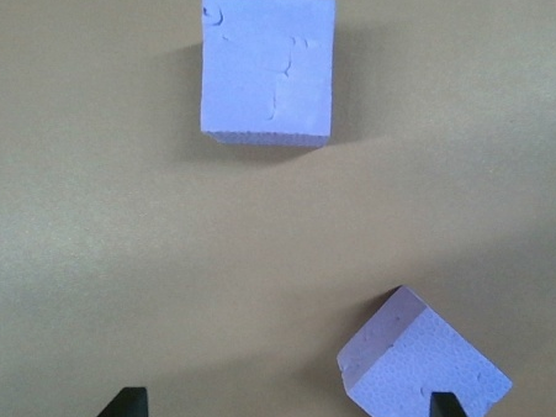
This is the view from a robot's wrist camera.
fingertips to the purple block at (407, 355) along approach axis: 0.06 m
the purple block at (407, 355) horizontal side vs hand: right
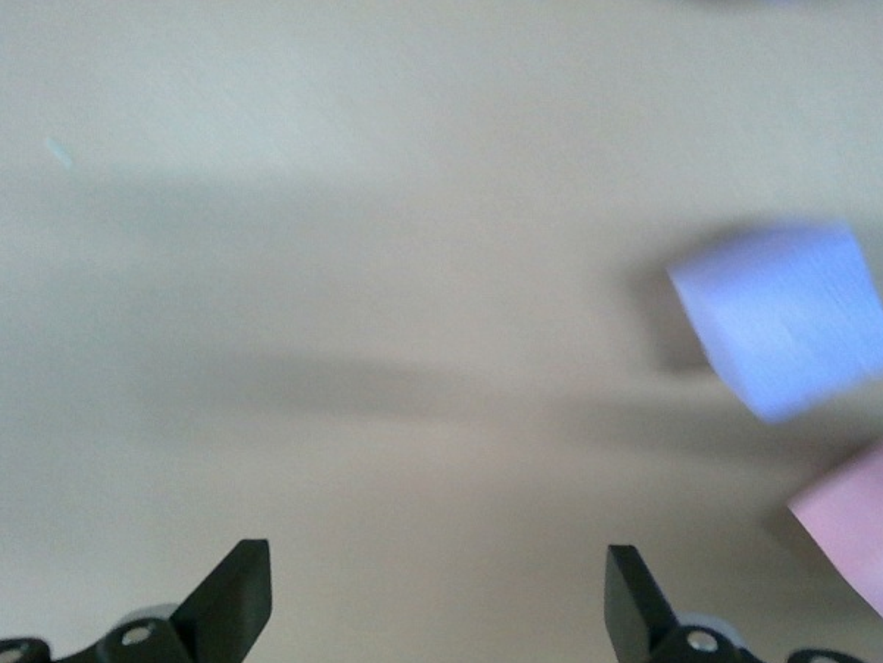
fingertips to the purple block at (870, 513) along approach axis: 0.11 m
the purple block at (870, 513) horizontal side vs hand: right
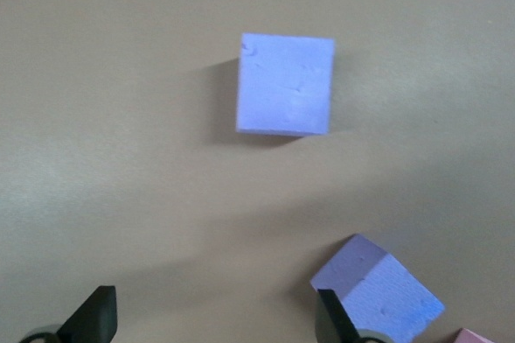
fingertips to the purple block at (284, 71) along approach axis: 0.07 m
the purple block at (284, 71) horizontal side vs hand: right
